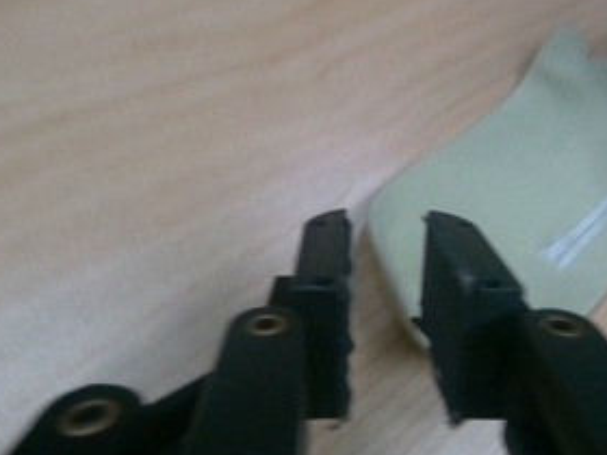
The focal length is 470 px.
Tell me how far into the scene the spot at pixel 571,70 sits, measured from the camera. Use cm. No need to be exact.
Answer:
22
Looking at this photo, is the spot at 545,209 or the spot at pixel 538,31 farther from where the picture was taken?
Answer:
spot at pixel 538,31
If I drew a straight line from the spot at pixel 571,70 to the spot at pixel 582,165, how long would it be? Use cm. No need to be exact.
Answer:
6
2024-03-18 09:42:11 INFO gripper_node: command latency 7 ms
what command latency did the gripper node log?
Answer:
the gripper node logged a command latency of 7 ms.
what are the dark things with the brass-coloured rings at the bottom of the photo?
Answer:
they're the jaws of a gripper.
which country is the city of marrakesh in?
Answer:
morocco
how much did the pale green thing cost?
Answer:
can't tell from a photo
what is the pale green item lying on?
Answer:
it's lying on a light wood-grain surface.
